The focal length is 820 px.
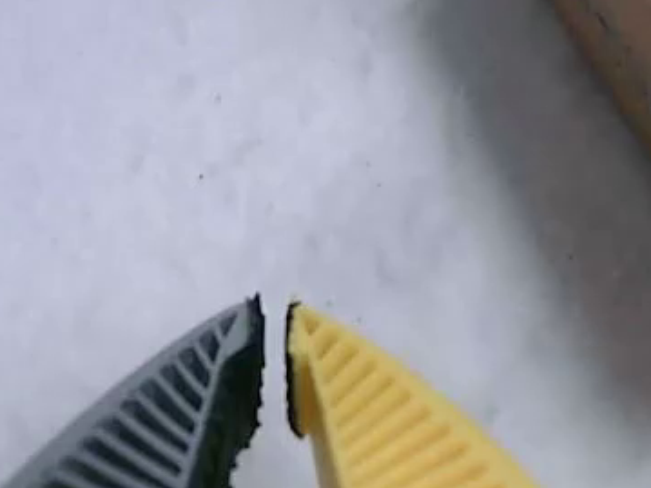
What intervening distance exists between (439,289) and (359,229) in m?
0.024

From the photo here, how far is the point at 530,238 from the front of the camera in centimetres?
16.8

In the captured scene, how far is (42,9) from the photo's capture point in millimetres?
263

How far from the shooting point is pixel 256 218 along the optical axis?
0.197m

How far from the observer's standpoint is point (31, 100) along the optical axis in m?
0.247

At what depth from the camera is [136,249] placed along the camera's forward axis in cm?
20.8

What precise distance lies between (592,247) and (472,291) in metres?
0.025

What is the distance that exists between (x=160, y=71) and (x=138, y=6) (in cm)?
2.9

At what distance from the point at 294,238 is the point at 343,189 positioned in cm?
1.6

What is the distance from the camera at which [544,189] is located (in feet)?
0.559

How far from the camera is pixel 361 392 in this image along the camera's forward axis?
0.378ft

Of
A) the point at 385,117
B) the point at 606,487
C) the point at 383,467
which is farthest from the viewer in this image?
the point at 385,117

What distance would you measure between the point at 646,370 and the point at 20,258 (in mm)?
160

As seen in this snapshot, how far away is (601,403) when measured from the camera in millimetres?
151

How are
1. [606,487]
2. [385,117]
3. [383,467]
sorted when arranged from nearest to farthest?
[383,467]
[606,487]
[385,117]

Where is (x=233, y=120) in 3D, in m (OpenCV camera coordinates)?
(-0.024, -0.032, 0.212)

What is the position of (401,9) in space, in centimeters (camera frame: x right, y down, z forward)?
(1.9, -5.9, 20.3)

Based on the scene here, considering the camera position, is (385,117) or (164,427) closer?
(164,427)

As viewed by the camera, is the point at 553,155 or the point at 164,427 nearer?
the point at 164,427

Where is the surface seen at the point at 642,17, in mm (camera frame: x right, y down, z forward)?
(53, -38, 135)

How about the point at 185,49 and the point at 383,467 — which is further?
the point at 185,49

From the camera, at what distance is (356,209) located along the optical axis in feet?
0.612

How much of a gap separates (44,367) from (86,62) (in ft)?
0.307
